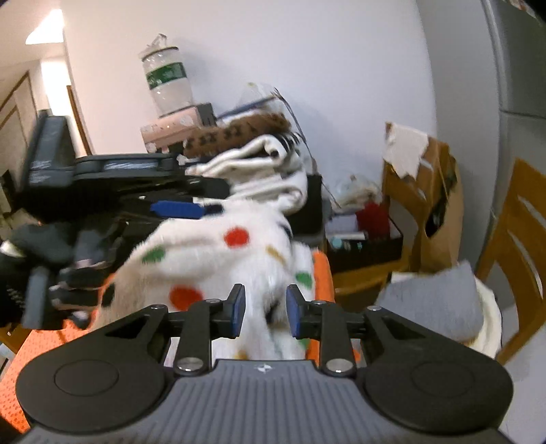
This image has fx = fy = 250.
The white wall @ 307,51 or the orange patterned cloth @ 323,273, farther from camera? the white wall
Am I right that the surface at 161,55 is closer to the camera than the surface at 275,167, or not? (yes/no) no
From this vantage point, how far off is the surface at 282,121? 18 inches
What's the distance to the surface at 419,119 from the camera position? 38 inches
Tell me how far into the scene the surface at 347,261 sits, measured from the camera. 35 inches
